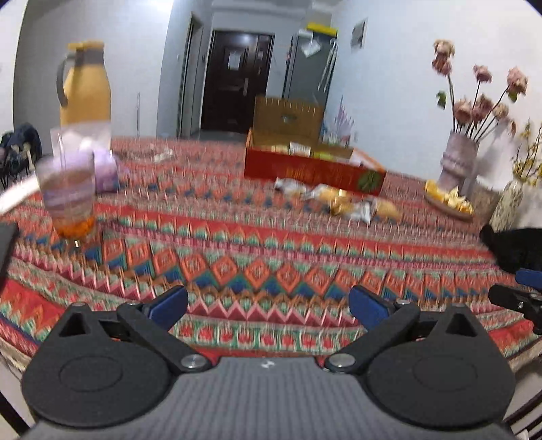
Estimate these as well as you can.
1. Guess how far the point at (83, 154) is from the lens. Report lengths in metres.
0.251 metres
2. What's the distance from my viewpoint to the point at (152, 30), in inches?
76.6 inches
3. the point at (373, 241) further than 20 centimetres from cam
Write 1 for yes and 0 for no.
1
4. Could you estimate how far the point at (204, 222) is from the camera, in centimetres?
35.7 centimetres
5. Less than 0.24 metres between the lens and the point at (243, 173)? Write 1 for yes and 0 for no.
0
